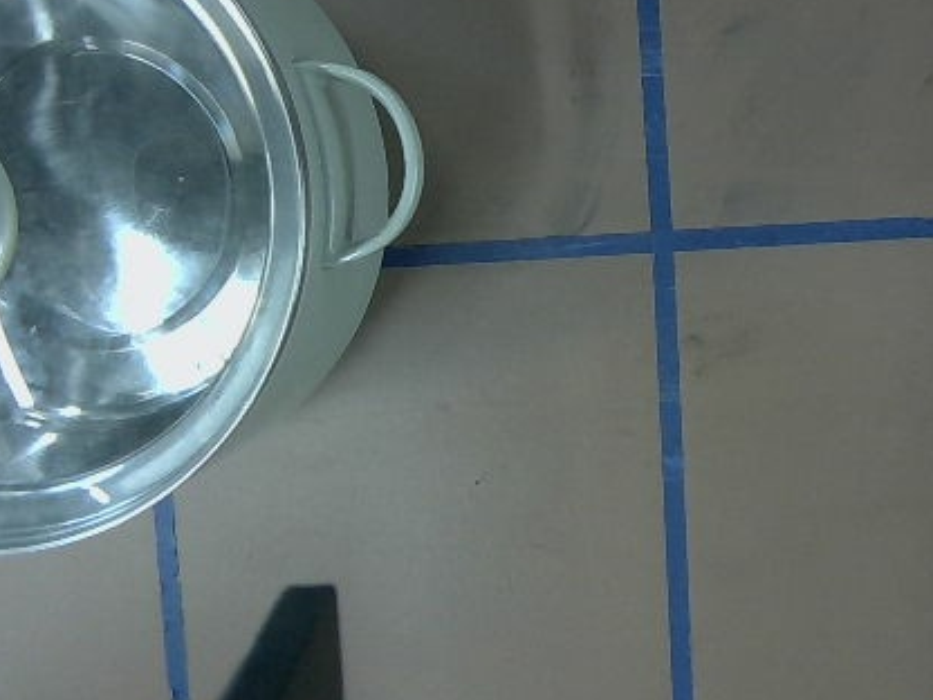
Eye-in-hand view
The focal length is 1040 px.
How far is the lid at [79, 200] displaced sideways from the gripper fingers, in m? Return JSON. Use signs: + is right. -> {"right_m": -0.214}
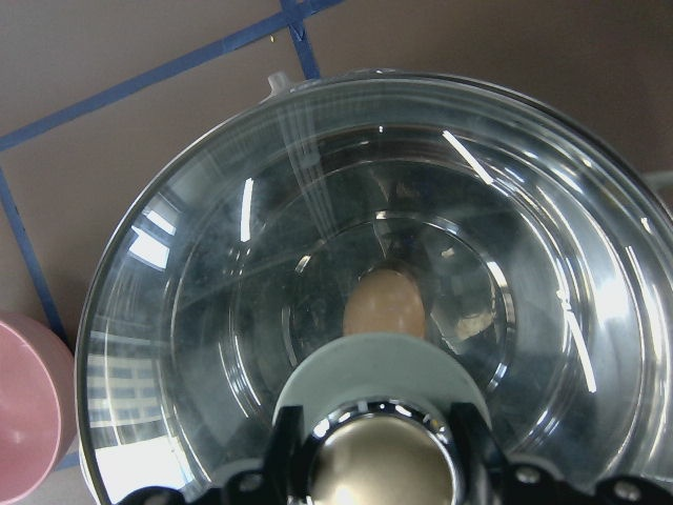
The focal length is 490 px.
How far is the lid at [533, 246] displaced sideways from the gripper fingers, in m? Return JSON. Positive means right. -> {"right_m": 0.086}
